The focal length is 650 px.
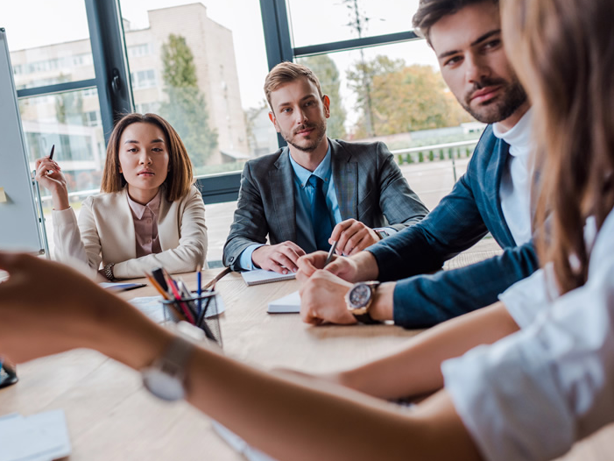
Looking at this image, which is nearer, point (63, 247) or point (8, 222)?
point (63, 247)

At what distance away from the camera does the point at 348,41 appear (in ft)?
11.8

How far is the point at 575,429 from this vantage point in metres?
0.49

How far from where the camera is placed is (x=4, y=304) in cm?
51

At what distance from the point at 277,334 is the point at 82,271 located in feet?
2.15

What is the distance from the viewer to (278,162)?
108 inches

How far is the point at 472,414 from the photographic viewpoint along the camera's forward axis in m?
0.50

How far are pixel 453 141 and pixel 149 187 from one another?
1.74m

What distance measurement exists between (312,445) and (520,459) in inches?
6.2

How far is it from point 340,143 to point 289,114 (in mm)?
269

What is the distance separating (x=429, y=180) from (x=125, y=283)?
7.00ft

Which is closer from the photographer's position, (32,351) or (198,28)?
(32,351)

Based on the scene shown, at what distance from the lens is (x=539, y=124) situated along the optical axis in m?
0.61

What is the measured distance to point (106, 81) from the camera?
367 centimetres

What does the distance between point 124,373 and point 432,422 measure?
62 cm

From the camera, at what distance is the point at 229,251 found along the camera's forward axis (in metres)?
2.28

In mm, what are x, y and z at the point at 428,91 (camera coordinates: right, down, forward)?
(661, -758, 3600)

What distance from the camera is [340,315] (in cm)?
121

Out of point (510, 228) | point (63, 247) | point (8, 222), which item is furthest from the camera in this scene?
point (8, 222)

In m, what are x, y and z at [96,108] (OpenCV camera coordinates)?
(-1.22, -0.71, 3.71)

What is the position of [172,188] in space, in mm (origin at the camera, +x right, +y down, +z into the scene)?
(-598, -186, 2861)

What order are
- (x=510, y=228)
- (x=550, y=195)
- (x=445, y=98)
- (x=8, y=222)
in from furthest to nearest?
(x=445, y=98)
(x=8, y=222)
(x=510, y=228)
(x=550, y=195)

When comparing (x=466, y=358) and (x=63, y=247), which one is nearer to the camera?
(x=466, y=358)
